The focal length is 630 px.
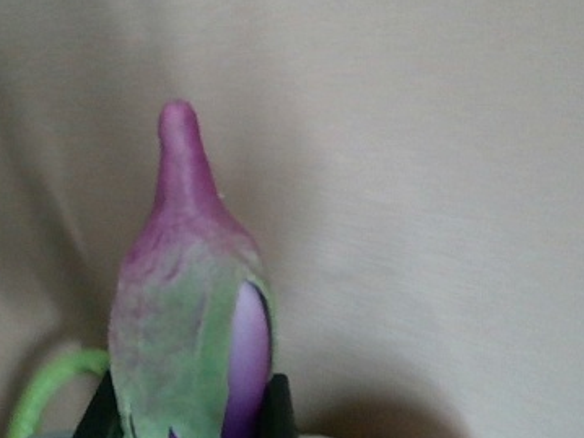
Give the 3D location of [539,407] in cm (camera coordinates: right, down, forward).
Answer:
(7.2, 5.5, 19.4)

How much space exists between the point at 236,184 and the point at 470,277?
70mm

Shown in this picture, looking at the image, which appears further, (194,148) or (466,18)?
(466,18)

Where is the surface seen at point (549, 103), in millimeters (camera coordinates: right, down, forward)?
(66, -30, 167)

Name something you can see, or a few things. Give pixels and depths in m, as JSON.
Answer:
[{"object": "eggplant", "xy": [189, 287], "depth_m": 0.122}]

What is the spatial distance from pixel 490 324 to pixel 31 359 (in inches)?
5.06

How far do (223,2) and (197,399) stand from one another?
3.59 inches

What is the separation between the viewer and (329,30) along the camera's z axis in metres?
0.15

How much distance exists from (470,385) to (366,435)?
0.03 meters

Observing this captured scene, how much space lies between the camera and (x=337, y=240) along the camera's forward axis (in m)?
0.17

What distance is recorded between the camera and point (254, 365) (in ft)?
0.42

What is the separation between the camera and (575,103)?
16.8cm

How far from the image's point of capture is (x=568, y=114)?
168mm

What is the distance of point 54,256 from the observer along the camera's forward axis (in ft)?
0.53

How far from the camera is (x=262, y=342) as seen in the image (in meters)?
0.13

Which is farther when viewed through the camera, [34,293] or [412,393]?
[412,393]

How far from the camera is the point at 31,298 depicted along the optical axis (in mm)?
165
